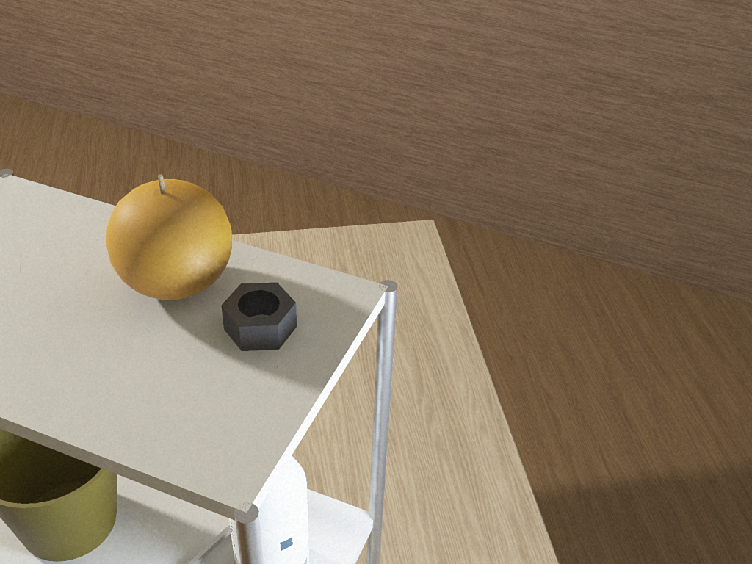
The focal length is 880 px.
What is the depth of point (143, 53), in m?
3.091
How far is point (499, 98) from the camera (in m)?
2.624
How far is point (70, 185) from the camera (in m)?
3.044
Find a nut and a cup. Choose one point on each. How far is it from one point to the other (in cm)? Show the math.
Nut: pixel (259, 305), depth ≈ 45.1 cm
Cup: pixel (59, 518), depth ≈ 53.4 cm
Difference across the image ≈ 18.7 cm
Depth difference = 53.4 - 45.1 = 8.3 cm
Straight-line distance = √(difference across the image² + depth difference²) = √(18.7² + 8.3²) = 20.5 cm
